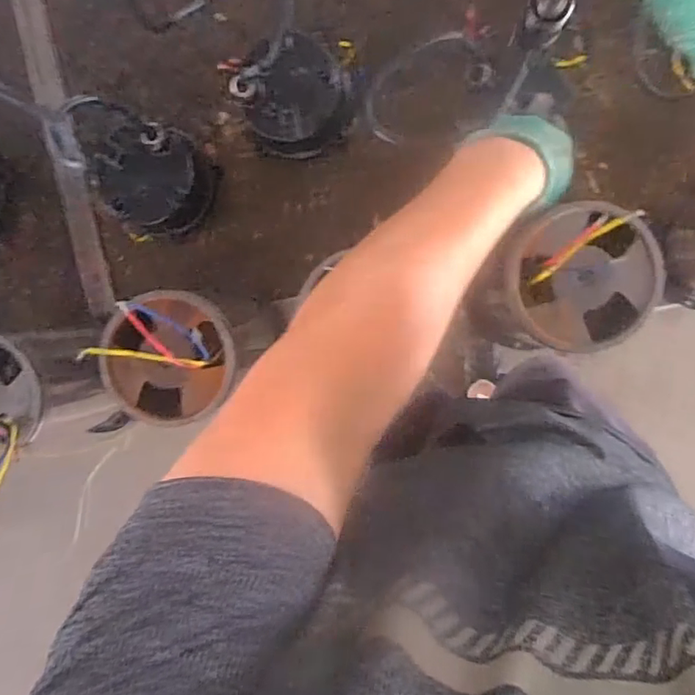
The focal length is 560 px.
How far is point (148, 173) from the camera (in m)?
0.594
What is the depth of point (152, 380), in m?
0.457
